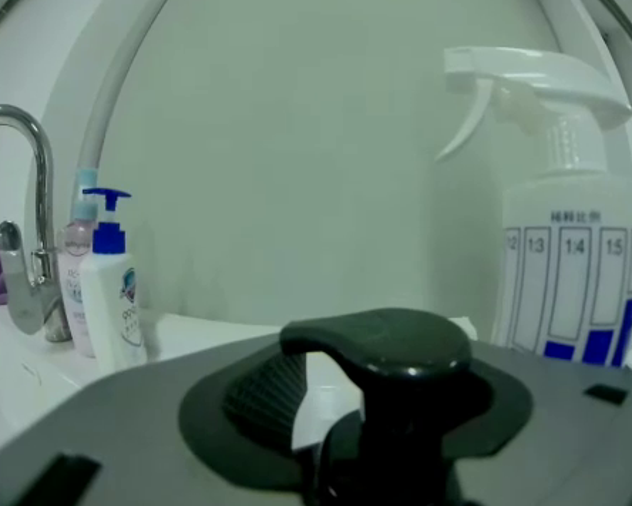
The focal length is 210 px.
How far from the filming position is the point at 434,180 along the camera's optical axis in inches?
15.16

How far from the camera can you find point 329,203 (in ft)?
1.30

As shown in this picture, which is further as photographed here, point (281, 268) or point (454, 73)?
point (281, 268)

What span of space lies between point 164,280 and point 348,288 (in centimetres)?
37.3

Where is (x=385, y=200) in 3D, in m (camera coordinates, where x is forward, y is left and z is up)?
(0.392, -0.132, 0.102)

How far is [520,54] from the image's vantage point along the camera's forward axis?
0.04 meters

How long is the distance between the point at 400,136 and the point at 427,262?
0.900 ft

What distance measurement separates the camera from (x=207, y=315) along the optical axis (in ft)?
1.38

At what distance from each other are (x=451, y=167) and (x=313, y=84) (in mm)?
348

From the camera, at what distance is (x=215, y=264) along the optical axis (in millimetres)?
411

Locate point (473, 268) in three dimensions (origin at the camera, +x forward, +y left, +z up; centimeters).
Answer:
(40.5, -35.2, -4.4)

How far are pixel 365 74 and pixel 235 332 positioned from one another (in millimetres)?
519

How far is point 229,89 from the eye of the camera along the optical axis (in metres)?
0.37

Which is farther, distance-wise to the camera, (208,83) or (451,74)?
(208,83)

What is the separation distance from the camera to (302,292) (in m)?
0.41

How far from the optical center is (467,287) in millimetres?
410

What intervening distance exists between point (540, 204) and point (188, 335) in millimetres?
297

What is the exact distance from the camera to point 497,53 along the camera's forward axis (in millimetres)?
48

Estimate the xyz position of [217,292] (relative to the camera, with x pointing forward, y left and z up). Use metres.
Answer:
(0.417, 0.193, -0.079)

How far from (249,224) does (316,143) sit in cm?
19.9
